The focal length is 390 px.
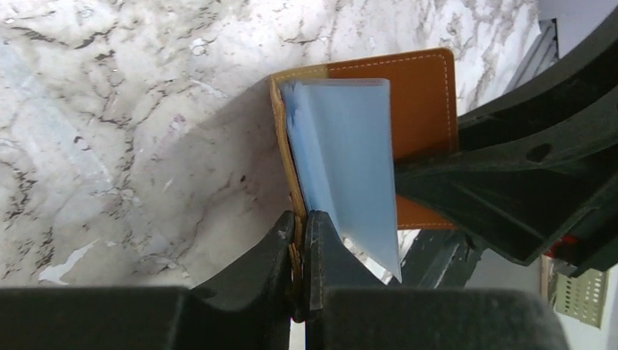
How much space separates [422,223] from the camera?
204 mm

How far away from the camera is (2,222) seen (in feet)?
0.403

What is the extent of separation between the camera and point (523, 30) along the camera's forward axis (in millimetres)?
498

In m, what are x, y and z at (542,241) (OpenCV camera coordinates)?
(0.103, 0.030, 0.167)

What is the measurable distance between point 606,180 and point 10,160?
0.641ft

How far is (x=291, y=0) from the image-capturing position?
20.1cm

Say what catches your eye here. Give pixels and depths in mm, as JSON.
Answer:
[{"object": "pale bluish pockets", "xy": [342, 157], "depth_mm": 148}]

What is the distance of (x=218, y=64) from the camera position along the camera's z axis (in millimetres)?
173

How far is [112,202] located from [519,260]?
177 millimetres

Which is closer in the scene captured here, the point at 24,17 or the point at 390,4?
the point at 24,17

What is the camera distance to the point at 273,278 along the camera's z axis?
3.32 inches

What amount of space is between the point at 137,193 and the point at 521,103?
0.554ft

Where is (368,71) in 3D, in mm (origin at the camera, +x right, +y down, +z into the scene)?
(28, -49, 182)

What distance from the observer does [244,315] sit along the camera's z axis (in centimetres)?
4.2

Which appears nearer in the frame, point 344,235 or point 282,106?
point 282,106

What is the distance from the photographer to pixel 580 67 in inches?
6.02

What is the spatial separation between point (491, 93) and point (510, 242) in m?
0.298

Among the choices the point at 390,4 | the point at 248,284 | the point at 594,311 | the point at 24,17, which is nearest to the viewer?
the point at 248,284
